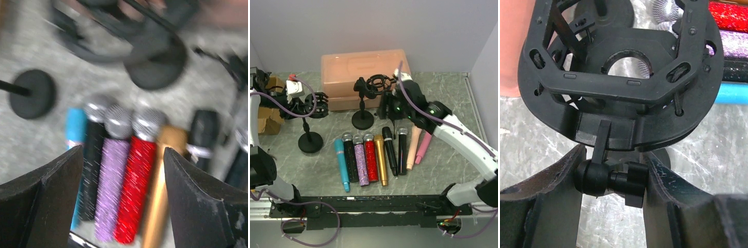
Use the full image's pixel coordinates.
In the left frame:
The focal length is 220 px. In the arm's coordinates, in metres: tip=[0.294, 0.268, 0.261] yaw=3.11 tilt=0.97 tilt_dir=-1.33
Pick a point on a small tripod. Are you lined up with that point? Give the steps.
Small tripod: at (246, 69)
Spot straight below the gripper: (179, 141)
Error right in the picture: about 0.091 m
Error up in the picture: about 0.091 m
Picture right, in the arm's axes = (cos(yaw), sin(yaw)) = (cos(3.11), sin(3.11)) = (-1.000, 0.032)
Picture up, in the arm's axes = (-sin(yaw), cos(yaw)) = (-0.032, -1.000)
Move = error right * picture right + error up * picture up = 0.091 * (-1.000, 0.032) + 0.091 * (-0.032, -1.000) = (-0.094, -0.088) m
Goal = tip + move = (0.294, 0.268) + (-0.094, -0.088) = (0.200, 0.180) m
Length of the move = sqrt((-0.094)^2 + (-0.088)^2) = 0.129 m
Lined up (within 0.02 m)? 0.129 >= 0.02, so no
